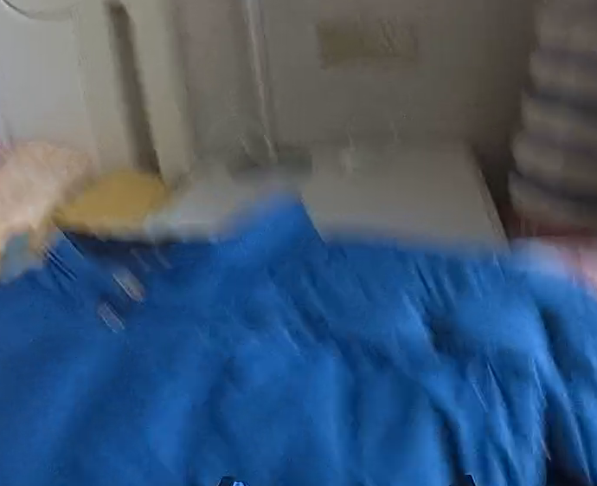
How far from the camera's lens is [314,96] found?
3.246ft

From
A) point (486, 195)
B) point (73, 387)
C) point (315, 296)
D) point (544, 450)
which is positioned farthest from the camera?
point (486, 195)

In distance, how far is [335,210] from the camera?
0.761m

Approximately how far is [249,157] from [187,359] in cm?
80.3

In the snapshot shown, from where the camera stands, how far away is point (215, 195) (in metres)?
0.884

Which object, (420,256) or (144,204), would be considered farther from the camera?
(144,204)

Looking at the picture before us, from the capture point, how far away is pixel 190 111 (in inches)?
40.23

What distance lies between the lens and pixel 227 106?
1.017 meters

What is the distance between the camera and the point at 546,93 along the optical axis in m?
0.659

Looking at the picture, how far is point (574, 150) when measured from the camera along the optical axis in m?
0.635

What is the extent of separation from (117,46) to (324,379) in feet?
3.097

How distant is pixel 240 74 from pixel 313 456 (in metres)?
0.909

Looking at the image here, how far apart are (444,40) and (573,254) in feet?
2.321

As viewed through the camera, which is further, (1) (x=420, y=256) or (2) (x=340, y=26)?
(2) (x=340, y=26)

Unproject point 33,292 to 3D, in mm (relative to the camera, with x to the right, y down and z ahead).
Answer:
(-181, 25, 330)

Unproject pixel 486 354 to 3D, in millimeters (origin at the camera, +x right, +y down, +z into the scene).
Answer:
(78, 45, 209)

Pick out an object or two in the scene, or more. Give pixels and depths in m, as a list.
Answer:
- jacket (260,412): 0.204 m

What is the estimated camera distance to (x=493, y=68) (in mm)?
912
